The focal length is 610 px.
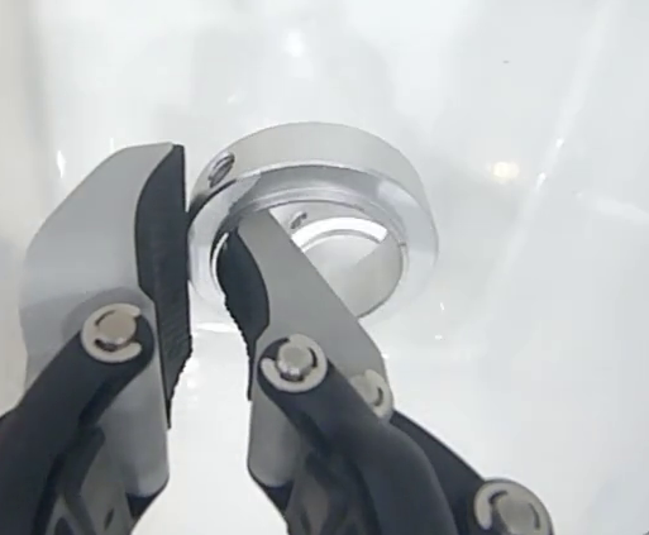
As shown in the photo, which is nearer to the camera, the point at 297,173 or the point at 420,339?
the point at 297,173

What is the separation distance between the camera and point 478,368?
26.9cm

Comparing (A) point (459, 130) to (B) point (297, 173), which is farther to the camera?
(A) point (459, 130)

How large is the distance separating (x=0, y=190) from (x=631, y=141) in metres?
0.21

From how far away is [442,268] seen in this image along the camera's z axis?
0.24m

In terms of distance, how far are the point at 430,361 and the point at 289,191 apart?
159mm

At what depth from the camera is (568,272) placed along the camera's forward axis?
242 millimetres

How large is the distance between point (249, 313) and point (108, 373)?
3.9 centimetres

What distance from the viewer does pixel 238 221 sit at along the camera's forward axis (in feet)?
0.40

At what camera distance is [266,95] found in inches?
7.61

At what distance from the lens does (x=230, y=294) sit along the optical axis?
122 mm

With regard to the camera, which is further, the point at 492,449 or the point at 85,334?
the point at 492,449

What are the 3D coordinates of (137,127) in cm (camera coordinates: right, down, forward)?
(-6.3, -4.8, 19.8)

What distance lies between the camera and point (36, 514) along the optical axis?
6.6 centimetres

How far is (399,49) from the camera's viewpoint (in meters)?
0.19

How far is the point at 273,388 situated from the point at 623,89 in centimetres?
16.5

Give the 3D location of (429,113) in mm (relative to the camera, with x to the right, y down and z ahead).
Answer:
(34, -50, 200)

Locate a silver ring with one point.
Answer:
(316, 218)
